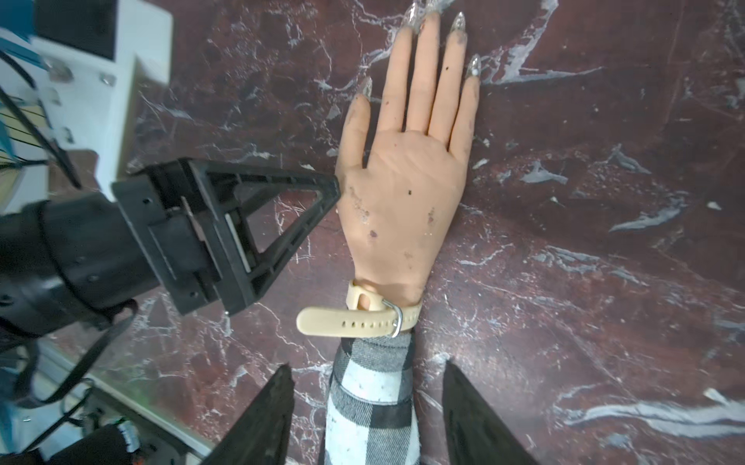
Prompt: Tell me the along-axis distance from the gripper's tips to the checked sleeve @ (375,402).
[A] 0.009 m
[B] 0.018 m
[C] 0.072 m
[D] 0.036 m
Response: D

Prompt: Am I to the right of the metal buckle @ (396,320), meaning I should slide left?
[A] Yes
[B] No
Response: B

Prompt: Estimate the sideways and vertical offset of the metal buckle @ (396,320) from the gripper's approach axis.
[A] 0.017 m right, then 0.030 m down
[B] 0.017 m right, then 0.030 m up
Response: A

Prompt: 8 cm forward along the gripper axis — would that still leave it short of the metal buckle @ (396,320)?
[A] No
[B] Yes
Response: A

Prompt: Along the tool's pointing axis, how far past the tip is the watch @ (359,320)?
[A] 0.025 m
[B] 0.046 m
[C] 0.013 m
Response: B

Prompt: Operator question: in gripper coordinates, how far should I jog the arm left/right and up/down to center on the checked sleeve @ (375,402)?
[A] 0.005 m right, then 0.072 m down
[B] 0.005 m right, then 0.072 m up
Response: A

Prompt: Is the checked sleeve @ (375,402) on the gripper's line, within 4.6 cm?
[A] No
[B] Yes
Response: A

